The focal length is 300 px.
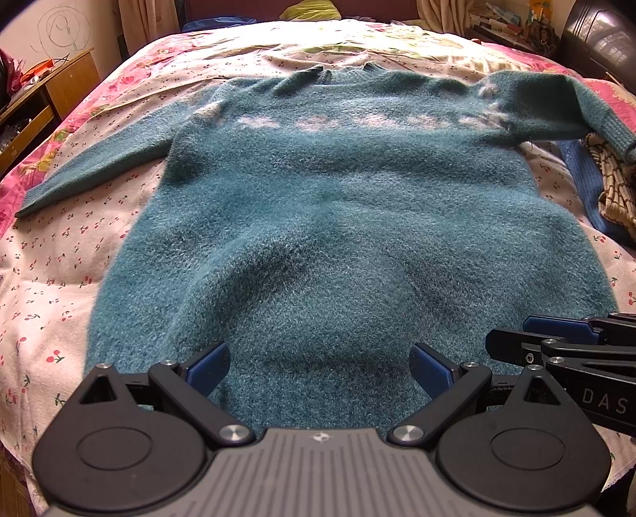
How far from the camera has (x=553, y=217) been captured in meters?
0.22

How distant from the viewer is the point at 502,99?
0.32 metres

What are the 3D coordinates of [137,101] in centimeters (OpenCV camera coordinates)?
(-35.2, -33.5, 41.5)

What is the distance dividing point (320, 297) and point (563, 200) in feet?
1.16

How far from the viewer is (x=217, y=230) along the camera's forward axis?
0.23 meters

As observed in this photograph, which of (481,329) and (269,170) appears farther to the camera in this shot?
(269,170)

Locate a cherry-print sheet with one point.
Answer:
[52,255]

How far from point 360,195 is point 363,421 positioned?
0.19 m

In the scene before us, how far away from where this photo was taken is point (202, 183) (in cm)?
26.2

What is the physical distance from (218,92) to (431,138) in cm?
30.1

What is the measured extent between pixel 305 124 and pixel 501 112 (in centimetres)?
28.6

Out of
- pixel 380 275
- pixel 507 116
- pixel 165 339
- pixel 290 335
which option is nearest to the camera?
pixel 165 339

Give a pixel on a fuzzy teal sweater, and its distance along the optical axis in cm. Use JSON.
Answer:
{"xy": [342, 207], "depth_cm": 24.5}

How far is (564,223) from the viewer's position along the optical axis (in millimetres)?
211

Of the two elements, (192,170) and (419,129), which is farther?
(419,129)

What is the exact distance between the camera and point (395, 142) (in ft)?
0.97

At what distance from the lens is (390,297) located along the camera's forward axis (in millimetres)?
190

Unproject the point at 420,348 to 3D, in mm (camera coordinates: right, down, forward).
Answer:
(46, 33, 128)

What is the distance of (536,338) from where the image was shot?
99mm
